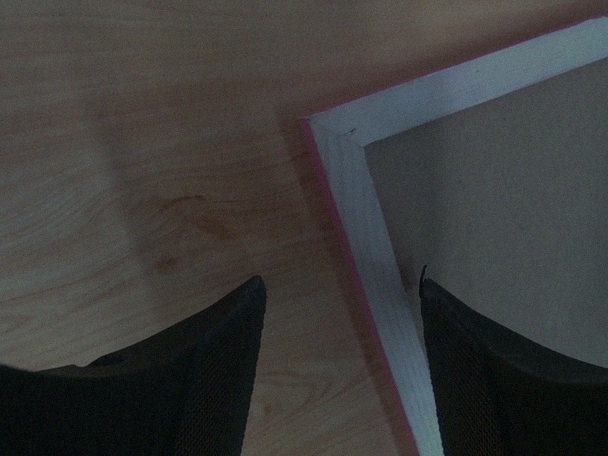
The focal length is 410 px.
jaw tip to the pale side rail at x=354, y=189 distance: 1.4 inches
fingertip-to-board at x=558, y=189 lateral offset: Right by 3.4 inches
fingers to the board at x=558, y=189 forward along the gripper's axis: 1.4 inches
